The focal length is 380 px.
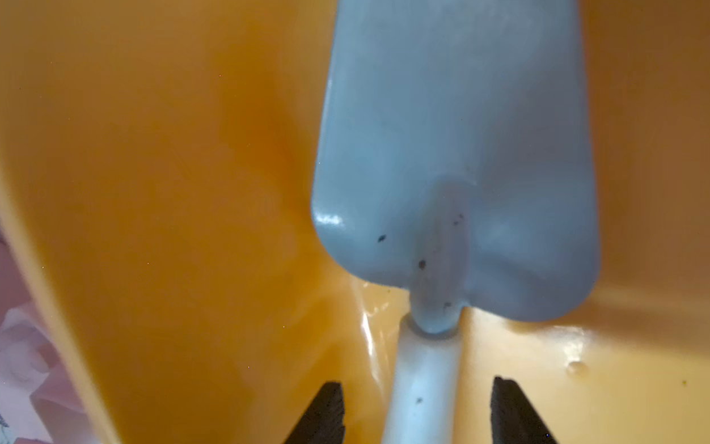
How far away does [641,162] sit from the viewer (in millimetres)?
75

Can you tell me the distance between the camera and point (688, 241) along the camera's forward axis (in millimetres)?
77

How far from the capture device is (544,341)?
102mm

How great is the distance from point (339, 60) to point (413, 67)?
1.5 centimetres

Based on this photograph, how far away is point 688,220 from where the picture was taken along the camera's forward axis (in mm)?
75

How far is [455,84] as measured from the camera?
71 millimetres

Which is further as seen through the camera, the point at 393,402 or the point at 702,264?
the point at 393,402

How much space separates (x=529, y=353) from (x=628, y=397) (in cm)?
2.8

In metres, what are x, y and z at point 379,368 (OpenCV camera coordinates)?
(0.010, 0.046, 0.135)

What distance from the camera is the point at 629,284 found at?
0.283 ft

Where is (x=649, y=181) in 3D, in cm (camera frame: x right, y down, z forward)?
(6.6, -0.8, 7.5)

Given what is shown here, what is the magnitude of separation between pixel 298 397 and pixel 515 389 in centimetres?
6.0

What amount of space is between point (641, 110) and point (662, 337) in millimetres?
55

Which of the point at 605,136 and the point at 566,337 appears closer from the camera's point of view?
the point at 605,136

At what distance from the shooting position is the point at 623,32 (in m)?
0.067

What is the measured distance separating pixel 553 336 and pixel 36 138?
0.115 meters

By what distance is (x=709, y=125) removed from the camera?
0.066 metres

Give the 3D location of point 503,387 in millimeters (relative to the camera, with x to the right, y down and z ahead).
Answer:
(35, 36, 89)

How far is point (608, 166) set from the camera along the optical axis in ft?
0.257

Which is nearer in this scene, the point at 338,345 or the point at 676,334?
the point at 676,334
